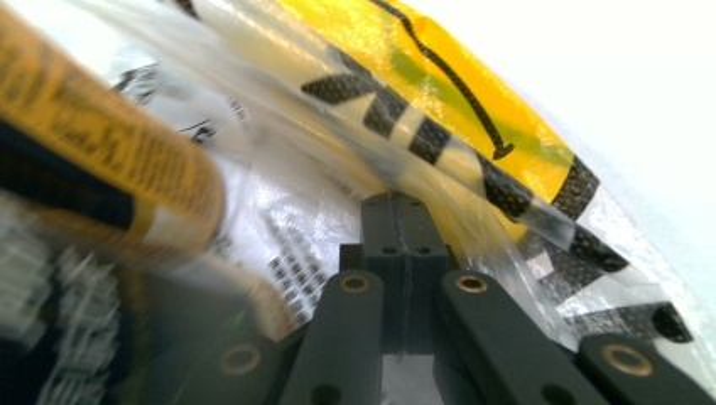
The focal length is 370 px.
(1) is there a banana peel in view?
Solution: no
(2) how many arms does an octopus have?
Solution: eight
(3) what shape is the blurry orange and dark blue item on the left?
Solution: cylindrical
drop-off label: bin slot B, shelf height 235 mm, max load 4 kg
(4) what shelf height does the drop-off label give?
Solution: 235 mm
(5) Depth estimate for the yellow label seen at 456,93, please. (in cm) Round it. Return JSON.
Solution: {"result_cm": 14}
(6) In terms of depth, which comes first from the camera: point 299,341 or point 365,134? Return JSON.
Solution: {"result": "point 299,341"}
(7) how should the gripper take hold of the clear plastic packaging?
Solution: pinch a loose fold gently
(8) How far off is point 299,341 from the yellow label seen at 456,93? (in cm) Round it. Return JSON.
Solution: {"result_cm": 12}
